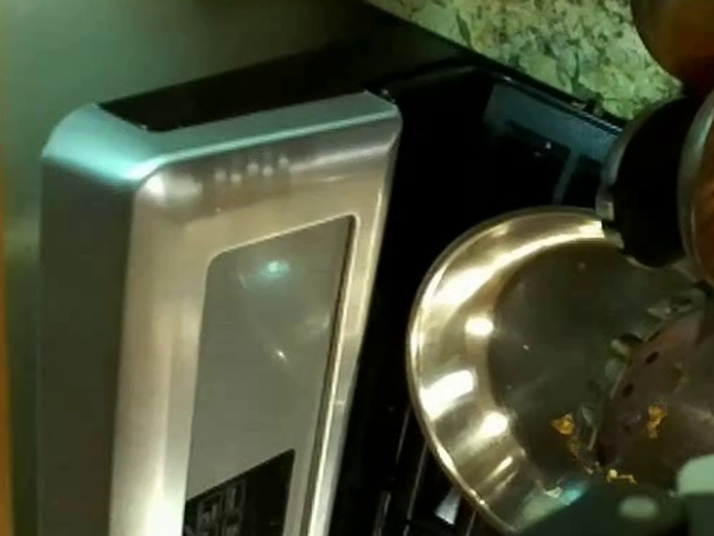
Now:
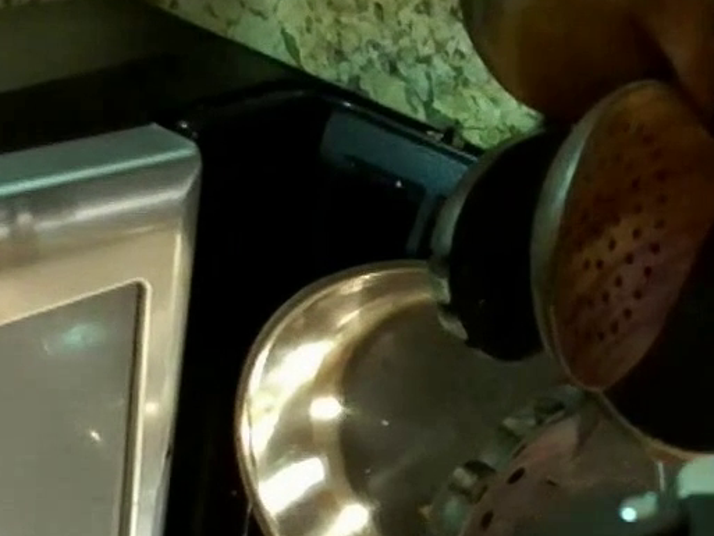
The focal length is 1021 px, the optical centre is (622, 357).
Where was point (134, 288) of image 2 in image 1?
[348, 220]
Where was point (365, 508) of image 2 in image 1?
[504, 418]
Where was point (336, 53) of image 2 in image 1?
[500, 36]
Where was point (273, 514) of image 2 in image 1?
[430, 416]
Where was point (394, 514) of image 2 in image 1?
[529, 424]
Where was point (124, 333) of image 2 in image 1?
[337, 255]
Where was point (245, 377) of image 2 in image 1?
[418, 302]
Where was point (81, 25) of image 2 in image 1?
[301, 11]
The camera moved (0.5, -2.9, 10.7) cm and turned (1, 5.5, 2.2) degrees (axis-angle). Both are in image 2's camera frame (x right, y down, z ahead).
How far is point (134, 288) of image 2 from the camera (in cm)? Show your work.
Match in image 1: (348, 220)
Lens distortion: small
Without the rotation = (348, 220) rotated by (-1, -5.5, -2.2) degrees = (236, 247)
Shift in x = 236 - 134 = 102 px
Pixels from centre = 236 - 622 = -386 px
Depth = (focal length · move right - pixels from centre · move ahead) / shift = (1021 · 0.5 - (-386) · 10.7) / 102 = (510.5 - (-4130.2)) / 102 = 4640.7 / 102 = 45.5 cm
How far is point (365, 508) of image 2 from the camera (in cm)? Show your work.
Match in image 1: (504, 418)
Lens distortion: small
Without the rotation = (504, 418) rotated by (-1, -5.5, -2.2) degrees = (406, 443)
Shift in y = 443 - 508 = -65 px
Pixels from centre = 443 - 357 = 86 px
Depth = (focal length · move down - pixels from centre · move ahead) / shift = (1021 · (-2.9) - 86 · 10.7) / (-65) = (-2960.9 - 920.2) / (-65) = -3881.1 / (-65) = 59.7 cm
